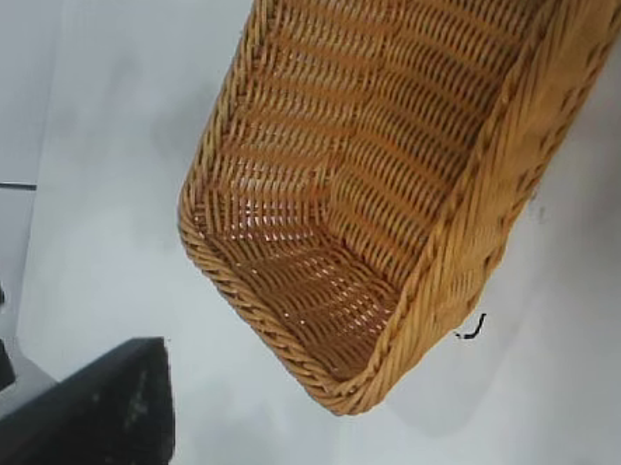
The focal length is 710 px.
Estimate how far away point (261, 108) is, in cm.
38.6
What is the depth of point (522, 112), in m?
0.271
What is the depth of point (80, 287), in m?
0.662
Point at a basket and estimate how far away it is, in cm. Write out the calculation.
Pixel: (433, 27)
Endpoints: (236, 56), (542, 170)
Size in the image = sqrt((542 - 236)**2 + (170 - 56)**2) = 327 px
Actual size ~ 17.2 cm
Distance from the camera = focal length * actual size / size in the image = 710 * 17.2 / 327 = 37.3 cm
